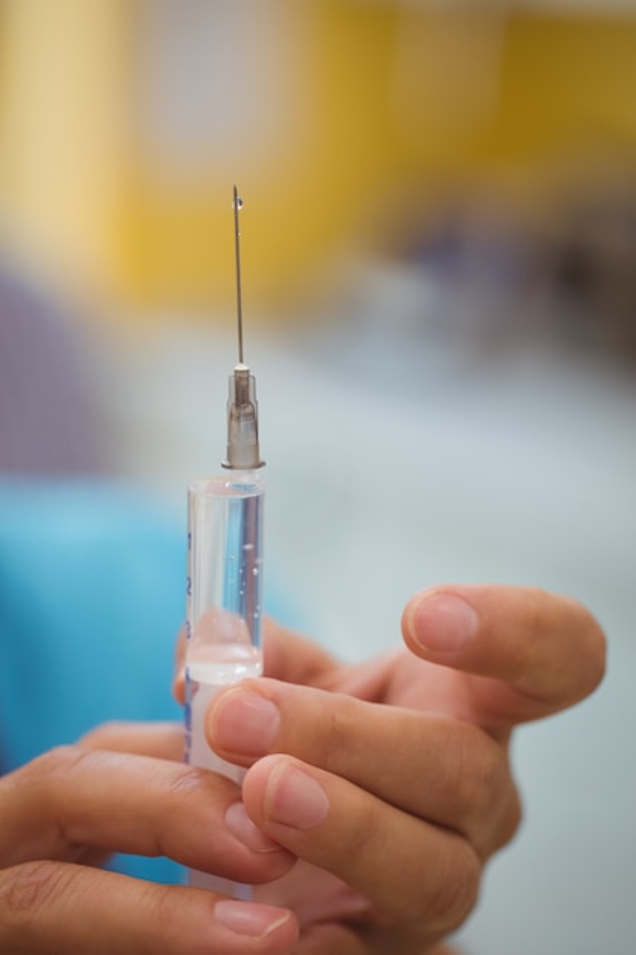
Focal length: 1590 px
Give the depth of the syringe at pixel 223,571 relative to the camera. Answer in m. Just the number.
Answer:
0.301
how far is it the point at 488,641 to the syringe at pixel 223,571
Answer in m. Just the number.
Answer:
0.056
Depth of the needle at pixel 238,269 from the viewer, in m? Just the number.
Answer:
0.283
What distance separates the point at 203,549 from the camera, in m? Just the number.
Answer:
0.301
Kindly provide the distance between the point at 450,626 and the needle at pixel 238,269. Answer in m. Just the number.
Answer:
0.082
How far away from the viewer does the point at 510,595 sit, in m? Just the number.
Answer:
0.324
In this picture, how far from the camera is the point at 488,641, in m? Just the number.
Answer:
0.316
